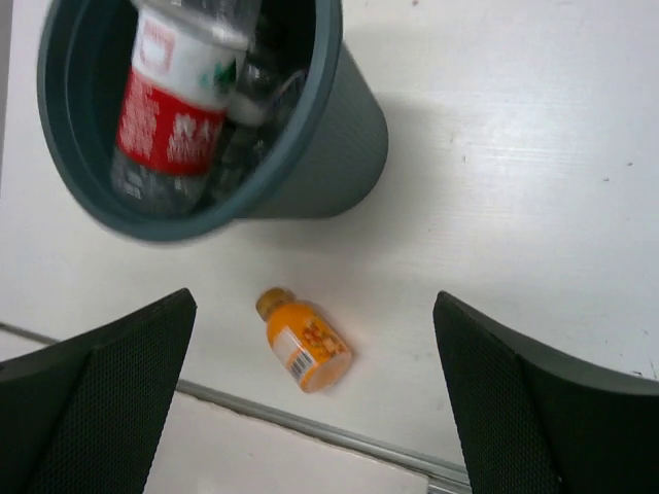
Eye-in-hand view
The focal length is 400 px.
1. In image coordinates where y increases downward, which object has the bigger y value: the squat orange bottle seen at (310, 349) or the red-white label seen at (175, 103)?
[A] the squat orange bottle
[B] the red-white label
[A] the squat orange bottle
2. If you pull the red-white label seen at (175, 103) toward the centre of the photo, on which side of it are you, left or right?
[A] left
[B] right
[B] right
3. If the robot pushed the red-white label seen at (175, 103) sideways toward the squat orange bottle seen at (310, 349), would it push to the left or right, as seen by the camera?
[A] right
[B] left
[A] right
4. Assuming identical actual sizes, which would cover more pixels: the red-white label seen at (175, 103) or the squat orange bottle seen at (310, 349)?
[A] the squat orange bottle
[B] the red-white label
[B] the red-white label
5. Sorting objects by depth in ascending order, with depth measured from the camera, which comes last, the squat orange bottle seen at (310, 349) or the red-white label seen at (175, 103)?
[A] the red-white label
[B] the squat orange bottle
[B] the squat orange bottle
